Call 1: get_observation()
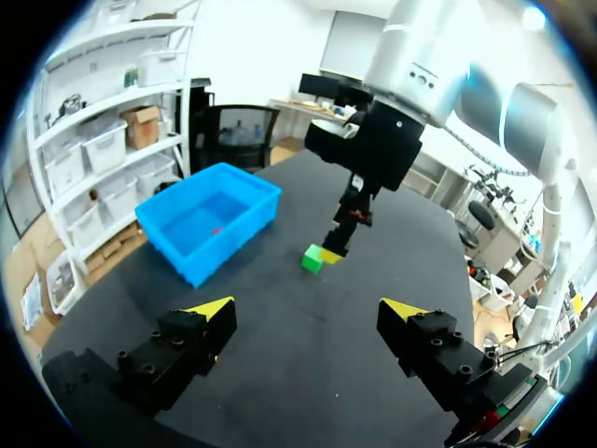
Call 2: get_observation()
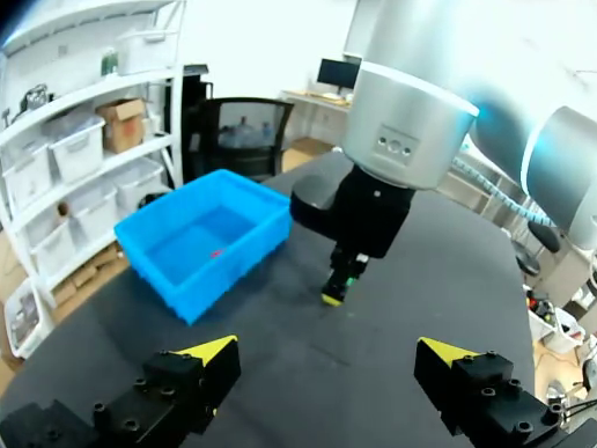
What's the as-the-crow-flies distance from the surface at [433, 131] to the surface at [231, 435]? 30.2 cm
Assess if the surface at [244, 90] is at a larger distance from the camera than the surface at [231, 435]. yep
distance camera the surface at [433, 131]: 13.2 cm
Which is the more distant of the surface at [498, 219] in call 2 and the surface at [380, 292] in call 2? the surface at [498, 219] in call 2
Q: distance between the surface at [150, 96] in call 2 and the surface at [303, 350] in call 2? 184.9 cm
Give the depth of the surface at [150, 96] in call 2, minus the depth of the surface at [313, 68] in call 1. -118.0 cm
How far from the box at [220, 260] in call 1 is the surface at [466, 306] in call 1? 54.2 cm
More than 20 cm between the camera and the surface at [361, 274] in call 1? yep
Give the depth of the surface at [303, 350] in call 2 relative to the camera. 25.3 cm
